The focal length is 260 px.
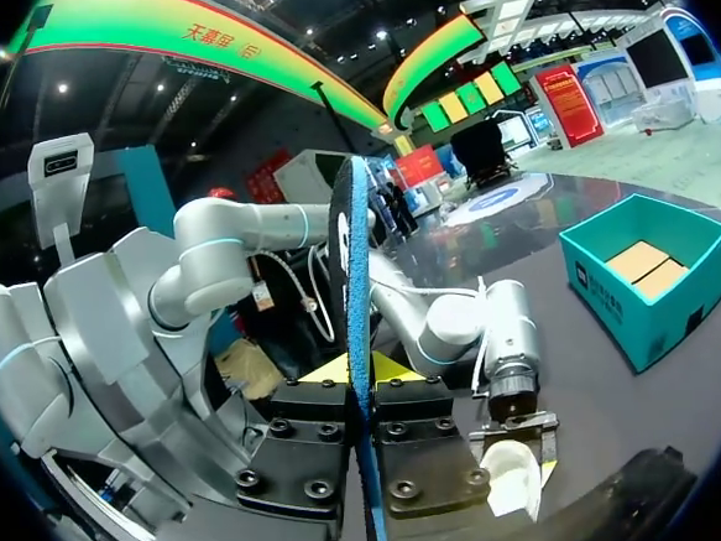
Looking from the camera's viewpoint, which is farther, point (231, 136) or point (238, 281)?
point (231, 136)

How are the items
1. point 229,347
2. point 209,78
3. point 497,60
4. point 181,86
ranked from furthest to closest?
point 497,60 → point 209,78 → point 181,86 → point 229,347

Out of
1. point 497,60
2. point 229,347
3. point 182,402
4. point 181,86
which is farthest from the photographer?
point 497,60

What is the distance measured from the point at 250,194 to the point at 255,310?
685.7 centimetres

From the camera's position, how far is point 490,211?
4421 mm

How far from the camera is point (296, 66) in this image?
4.933 metres

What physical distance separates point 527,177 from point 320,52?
6.240 metres

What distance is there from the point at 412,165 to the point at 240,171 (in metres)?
5.250

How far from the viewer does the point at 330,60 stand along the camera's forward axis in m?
5.633

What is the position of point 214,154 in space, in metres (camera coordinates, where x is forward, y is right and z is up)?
(6.667, -4.562, 3.567)

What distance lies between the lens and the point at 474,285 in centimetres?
85.0

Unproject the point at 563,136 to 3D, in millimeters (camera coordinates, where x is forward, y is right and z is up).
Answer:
(4736, 5432, 3489)

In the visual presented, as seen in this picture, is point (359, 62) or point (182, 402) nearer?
point (182, 402)

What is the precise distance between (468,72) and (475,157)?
316.2 cm

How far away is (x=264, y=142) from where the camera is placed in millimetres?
6912

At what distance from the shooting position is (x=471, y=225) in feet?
14.554

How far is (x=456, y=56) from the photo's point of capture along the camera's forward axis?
525.7cm

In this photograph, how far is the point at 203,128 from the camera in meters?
5.670

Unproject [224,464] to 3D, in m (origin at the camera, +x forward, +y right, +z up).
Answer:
(0.501, -0.373, -0.541)

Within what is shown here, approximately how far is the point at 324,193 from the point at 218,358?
3.962 m

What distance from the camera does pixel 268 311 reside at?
1.416m

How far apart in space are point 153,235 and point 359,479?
0.714 meters

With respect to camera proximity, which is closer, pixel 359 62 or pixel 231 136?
pixel 359 62
